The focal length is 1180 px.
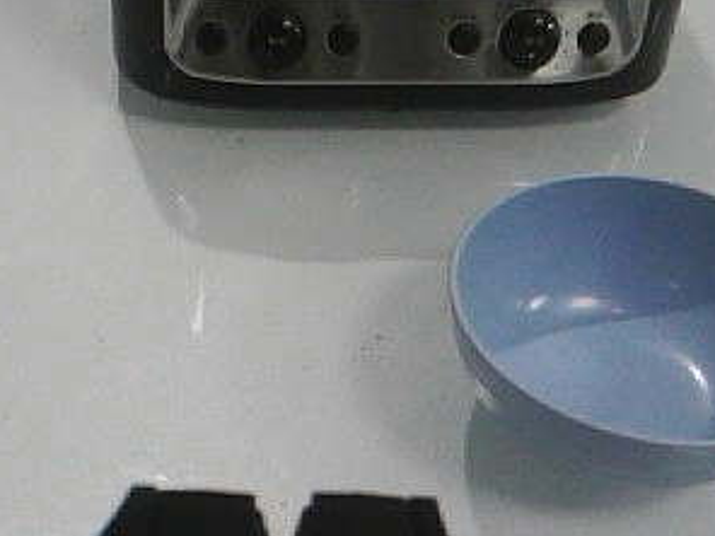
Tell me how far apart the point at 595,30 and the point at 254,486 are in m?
0.276

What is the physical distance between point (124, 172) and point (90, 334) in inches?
4.11

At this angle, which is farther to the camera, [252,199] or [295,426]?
[252,199]

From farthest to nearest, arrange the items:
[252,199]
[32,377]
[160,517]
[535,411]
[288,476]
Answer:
[252,199]
[32,377]
[288,476]
[535,411]
[160,517]

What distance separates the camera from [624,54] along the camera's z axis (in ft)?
1.864

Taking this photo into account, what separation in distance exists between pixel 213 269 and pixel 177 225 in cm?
3.3

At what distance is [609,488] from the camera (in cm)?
42.6

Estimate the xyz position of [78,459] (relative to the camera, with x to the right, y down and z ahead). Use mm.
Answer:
(-100, 69, 419)

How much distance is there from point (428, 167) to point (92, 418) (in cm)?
20.8

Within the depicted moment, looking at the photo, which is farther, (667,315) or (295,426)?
(667,315)

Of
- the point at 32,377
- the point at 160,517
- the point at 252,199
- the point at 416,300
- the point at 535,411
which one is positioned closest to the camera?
the point at 160,517

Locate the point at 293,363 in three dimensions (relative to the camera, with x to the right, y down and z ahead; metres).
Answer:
(-0.025, 0.037, 0.461)

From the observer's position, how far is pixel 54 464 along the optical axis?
16.40 inches

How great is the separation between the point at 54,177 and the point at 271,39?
11.8cm

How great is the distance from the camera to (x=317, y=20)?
1.780 feet

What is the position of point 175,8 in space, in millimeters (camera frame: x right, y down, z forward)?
(-82, -117, 533)

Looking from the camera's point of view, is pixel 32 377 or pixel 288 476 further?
pixel 32 377

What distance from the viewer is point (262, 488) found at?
1.364 feet

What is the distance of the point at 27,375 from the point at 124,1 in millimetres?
188

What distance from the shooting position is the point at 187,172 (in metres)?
0.545

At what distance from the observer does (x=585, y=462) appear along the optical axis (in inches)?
15.34

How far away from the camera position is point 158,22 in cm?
53.7

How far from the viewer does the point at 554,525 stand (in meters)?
0.413
